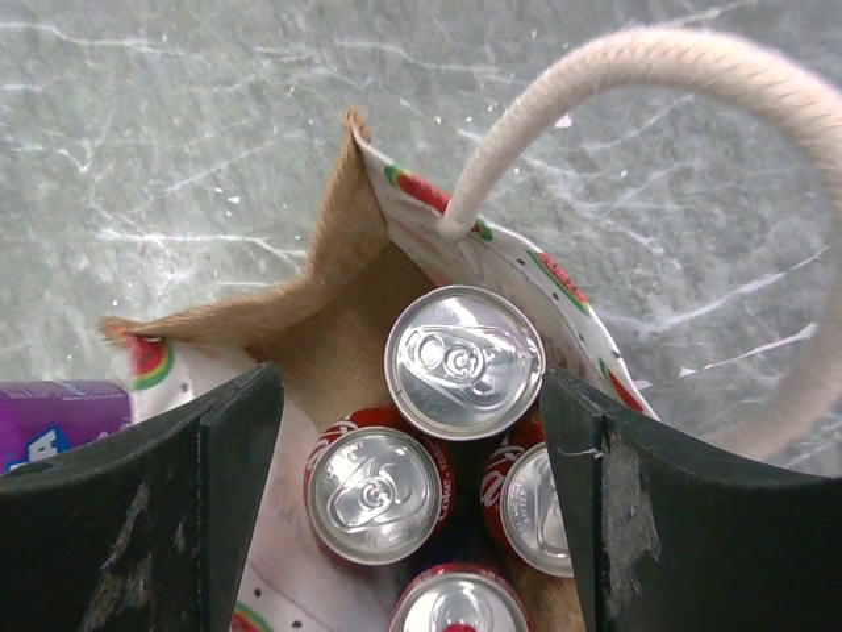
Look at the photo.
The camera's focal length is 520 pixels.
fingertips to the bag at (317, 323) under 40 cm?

yes

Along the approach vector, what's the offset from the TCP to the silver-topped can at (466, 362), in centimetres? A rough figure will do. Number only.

2

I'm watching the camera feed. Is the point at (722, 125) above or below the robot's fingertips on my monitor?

above

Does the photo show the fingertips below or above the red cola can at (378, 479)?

above

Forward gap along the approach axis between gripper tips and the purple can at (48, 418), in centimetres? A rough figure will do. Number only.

3

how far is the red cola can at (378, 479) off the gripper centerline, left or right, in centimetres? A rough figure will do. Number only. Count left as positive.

2

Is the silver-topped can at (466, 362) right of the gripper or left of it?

right

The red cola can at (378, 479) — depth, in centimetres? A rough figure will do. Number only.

21

